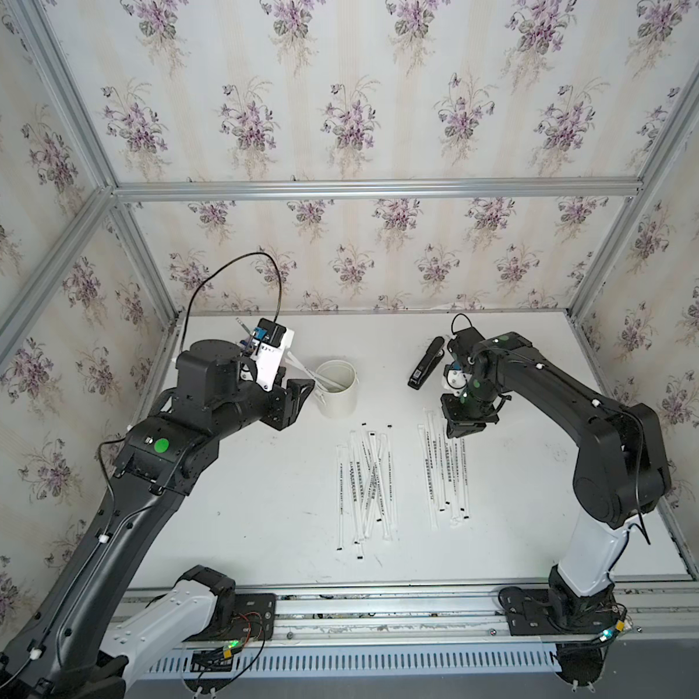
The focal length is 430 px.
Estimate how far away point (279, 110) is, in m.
0.87
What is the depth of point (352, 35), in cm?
77.8
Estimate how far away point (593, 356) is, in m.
1.20
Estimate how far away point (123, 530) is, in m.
0.41
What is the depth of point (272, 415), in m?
0.59
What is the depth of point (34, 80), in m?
0.76
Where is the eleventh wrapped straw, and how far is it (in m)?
(389, 446), 0.957 m
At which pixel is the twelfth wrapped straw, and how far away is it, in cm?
(351, 433), 98.6 cm
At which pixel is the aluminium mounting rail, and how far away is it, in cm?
(678, 617), 75.1 cm
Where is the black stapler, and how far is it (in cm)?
(431, 359), 108.7 cm
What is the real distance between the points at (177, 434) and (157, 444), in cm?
2.1
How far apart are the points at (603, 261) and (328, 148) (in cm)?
76.3
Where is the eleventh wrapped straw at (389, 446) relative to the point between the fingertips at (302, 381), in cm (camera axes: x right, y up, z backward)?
16.0, -16.5, -27.6
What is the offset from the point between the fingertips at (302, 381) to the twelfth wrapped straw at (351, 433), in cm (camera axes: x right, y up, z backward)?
7.3, -14.1, -30.5
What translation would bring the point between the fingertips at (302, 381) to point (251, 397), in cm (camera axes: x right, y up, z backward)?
-5.0, -1.3, 12.1
